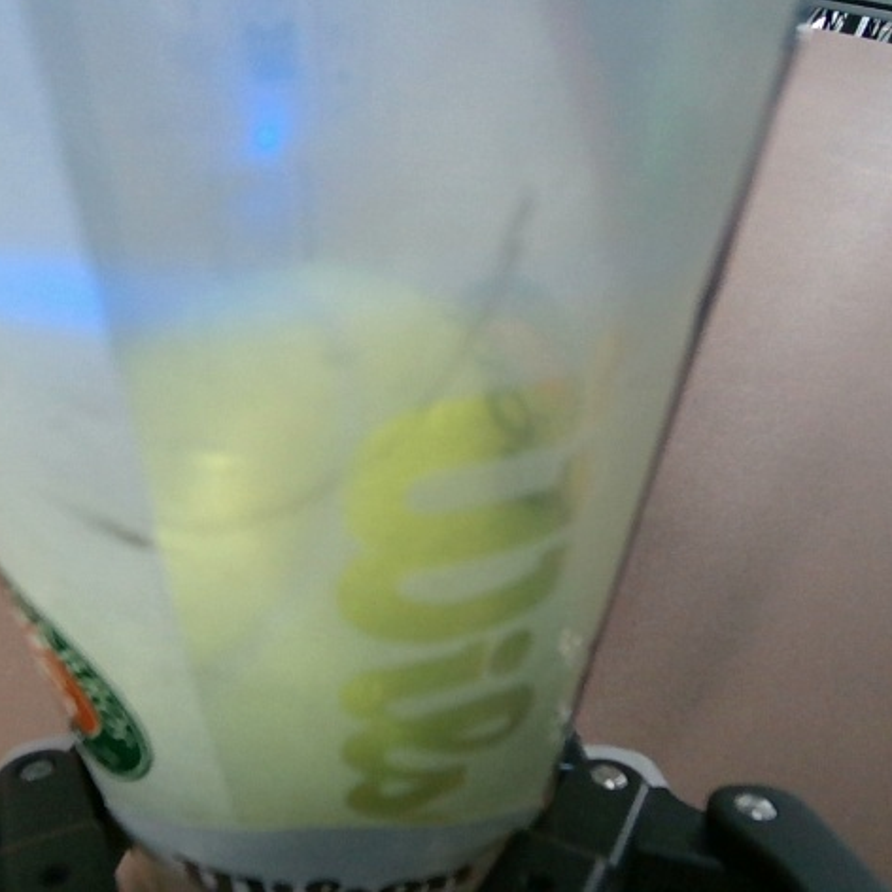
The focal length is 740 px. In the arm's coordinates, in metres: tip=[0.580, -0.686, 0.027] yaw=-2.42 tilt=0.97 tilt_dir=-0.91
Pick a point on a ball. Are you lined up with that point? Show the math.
Ball: pixel (325, 552)
Going straight down, the gripper lands at: (340, 782)
Error right in the image ≈ -0.003 m
Error up in the image ≈ -0.036 m, after correcting for the viewing angle (in raw pixels, the point is above the landing spot)
Image right, in the arm's axes = (cos(yaw), sin(yaw)) = (cos(-2.42), sin(-2.42)) = (-0.751, -0.661)
Image up, in the arm's axes = (-sin(yaw), cos(yaw)) = (0.661, -0.751)
Move = error right × image right + error up × image up = -0.003 × (-0.751, -0.661) + (-0.036) × (0.661, -0.751) = (-0.022, 0.029) m
Target = tip + move = (0.580, -0.686) + (-0.022, 0.029) = (0.558, -0.657) m
Length of the move = √((-0.022)² + 0.029²) = 0.036 m
Lined up (within 0.02 m)? 0.036 ≥ 0.02, so no
